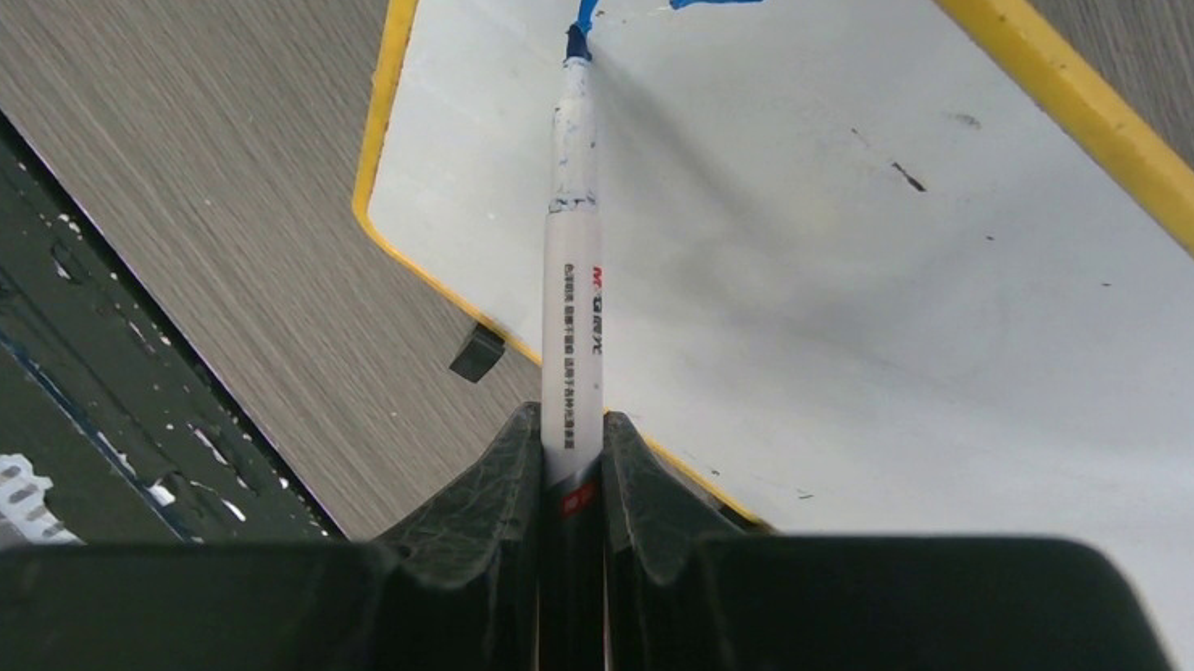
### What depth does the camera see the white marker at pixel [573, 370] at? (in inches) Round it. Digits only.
5

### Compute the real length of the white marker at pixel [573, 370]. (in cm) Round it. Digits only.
8

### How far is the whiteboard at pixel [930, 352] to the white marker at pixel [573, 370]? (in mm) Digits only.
82

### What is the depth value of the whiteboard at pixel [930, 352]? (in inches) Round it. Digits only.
6

